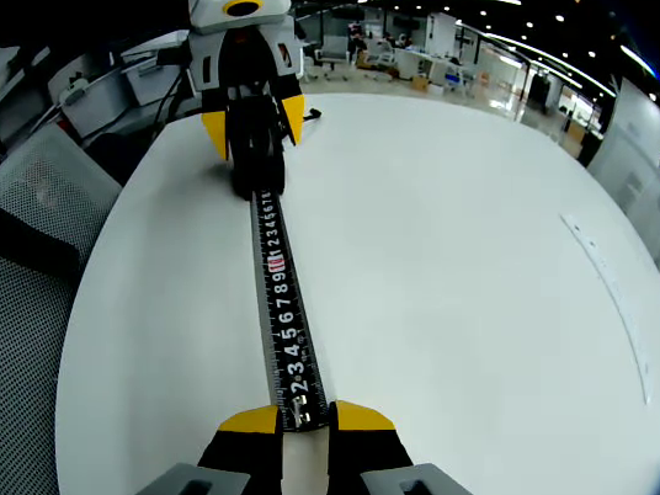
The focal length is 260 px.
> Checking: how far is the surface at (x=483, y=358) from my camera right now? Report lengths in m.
0.137 metres from the camera.
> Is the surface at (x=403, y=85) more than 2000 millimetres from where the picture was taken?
yes
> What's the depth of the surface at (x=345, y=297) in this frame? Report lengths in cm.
Somewhere near 16.3 centimetres.
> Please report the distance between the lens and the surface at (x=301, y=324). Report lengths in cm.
Roughly 13.9 centimetres.
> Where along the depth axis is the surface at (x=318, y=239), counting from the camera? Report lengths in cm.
That's 19.6 centimetres.
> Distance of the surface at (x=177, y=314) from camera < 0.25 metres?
yes
